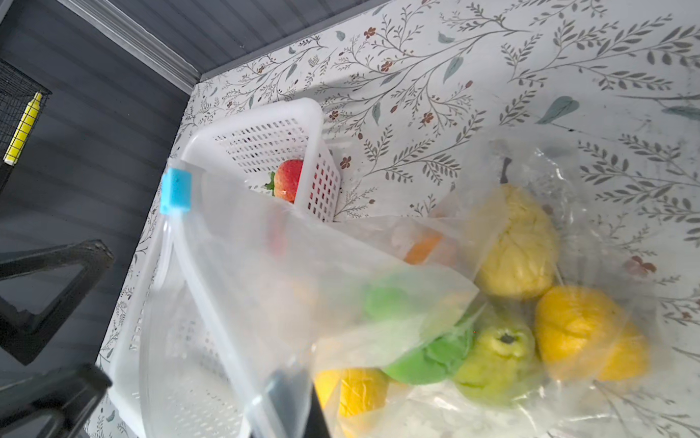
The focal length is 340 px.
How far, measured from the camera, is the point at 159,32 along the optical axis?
2.267 feet

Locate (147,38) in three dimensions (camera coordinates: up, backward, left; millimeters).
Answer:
(389, -700, 465)

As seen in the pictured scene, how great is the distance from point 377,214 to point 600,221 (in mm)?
185

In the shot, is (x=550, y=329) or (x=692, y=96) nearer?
(x=550, y=329)

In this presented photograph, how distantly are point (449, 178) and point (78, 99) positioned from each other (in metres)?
0.721

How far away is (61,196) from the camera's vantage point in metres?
0.595

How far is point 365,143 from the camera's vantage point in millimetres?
434

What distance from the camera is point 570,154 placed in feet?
1.038

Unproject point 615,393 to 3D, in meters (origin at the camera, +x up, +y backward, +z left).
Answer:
(-0.103, -0.262, -0.165)

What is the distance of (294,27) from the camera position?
626mm

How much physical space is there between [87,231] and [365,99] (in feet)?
2.021

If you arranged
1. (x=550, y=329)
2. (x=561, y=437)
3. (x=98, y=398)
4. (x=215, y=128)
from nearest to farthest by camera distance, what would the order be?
(x=98, y=398), (x=550, y=329), (x=561, y=437), (x=215, y=128)

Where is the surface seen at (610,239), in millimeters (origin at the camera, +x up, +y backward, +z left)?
(-12, -287, -183)

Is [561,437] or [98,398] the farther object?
[561,437]

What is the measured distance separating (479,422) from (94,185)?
75.5 cm

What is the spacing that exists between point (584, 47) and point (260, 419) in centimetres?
39.2

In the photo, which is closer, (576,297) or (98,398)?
(98,398)

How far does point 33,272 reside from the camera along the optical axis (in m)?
0.150

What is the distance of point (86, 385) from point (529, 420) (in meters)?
0.270

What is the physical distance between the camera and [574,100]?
0.328m

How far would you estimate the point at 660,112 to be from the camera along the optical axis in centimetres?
29.5

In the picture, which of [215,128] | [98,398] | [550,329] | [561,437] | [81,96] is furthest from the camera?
[81,96]

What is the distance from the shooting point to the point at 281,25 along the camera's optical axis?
62.6 centimetres
